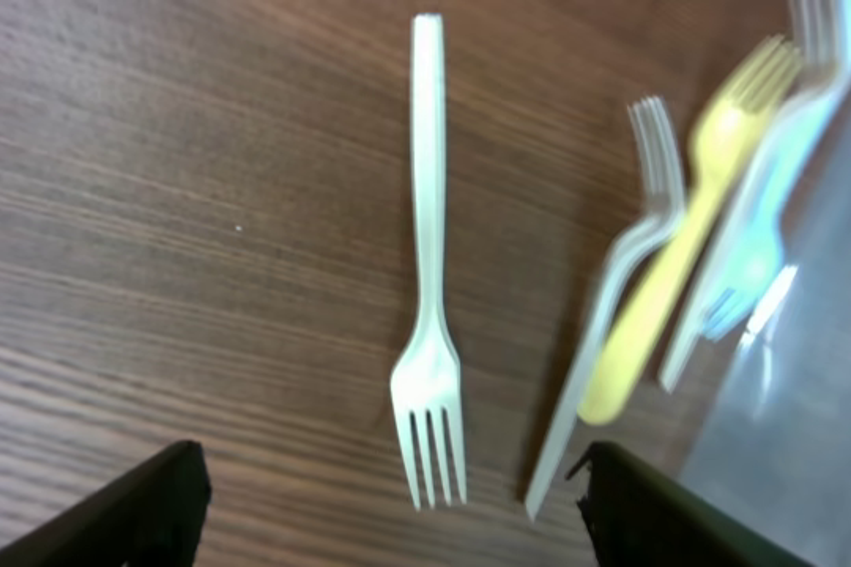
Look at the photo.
Measuring how far the yellow fork located at (741, 107) is from the white fork located at (426, 370), with the tape's end hooked on the yellow fork located at (741, 107), which way does the tape run across the photo: right or left?
left
If the picture were gradually cropped from its right side, which of the yellow fork located at (741, 107) or the white fork located at (426, 370) would survive longer?
the white fork
